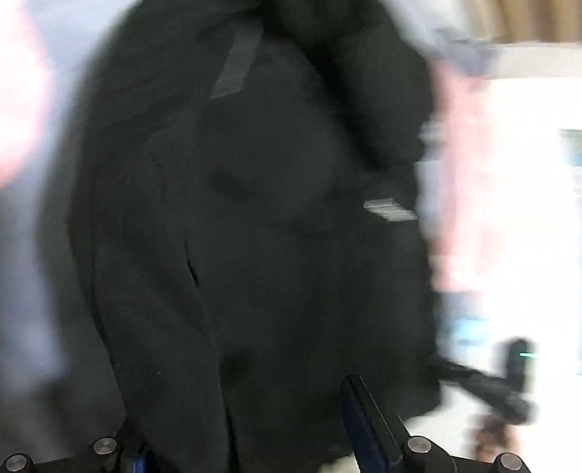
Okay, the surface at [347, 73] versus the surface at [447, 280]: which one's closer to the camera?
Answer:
The surface at [347, 73].
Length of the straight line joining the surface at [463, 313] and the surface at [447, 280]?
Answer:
18.2 cm.
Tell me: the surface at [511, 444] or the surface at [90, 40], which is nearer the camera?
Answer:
The surface at [90, 40].
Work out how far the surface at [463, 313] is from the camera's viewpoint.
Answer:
78.1 cm.
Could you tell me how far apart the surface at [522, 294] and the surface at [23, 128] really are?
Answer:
119.4 cm.
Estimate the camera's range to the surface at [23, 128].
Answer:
10.4 cm.
